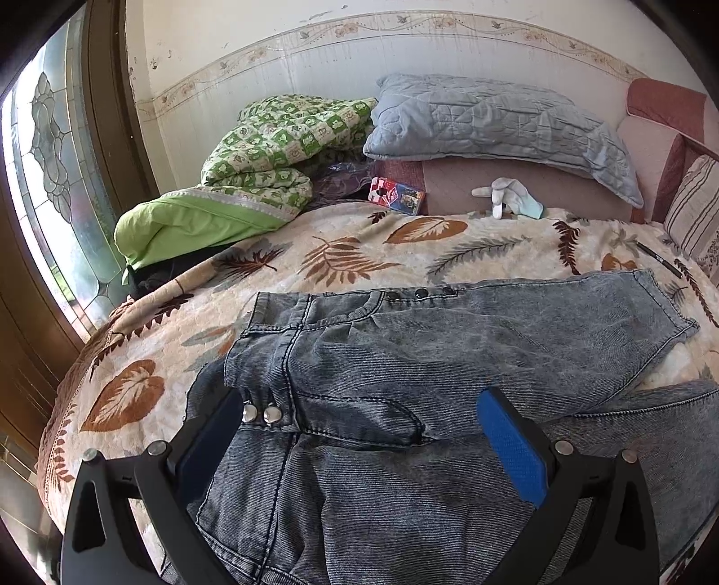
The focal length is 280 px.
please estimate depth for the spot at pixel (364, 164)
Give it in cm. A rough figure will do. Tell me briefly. Seen from the camera, the spot at pixel (364, 164) lies at a depth of 59 cm.
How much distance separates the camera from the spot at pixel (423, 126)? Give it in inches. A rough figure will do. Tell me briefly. Seen from the camera, the spot at pixel (423, 126) lies at a depth of 16 in.
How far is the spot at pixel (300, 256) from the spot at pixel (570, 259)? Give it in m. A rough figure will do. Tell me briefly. Straight-line distance, the spot at pixel (300, 256) to the spot at pixel (570, 259): 0.45 m.
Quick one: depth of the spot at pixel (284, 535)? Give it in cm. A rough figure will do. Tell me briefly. The spot at pixel (284, 535) has a depth from the camera of 12 cm.
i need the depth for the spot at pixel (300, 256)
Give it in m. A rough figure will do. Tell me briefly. Relative to the camera, the spot at pixel (300, 256) sits at a depth of 0.45 m.
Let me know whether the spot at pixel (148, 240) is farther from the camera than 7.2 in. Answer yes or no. yes
